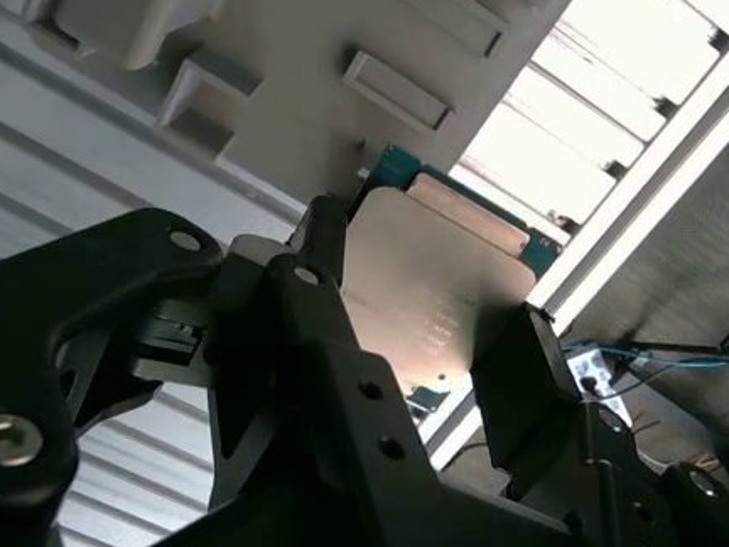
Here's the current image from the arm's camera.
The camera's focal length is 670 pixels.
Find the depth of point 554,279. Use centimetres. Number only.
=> 39.8
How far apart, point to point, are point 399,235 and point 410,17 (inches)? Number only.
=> 8.8
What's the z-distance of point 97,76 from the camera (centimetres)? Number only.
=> 34.9
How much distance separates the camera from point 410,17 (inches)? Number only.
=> 13.1
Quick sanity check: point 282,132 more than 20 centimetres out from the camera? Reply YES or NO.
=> YES
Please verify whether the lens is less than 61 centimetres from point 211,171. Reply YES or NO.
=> YES
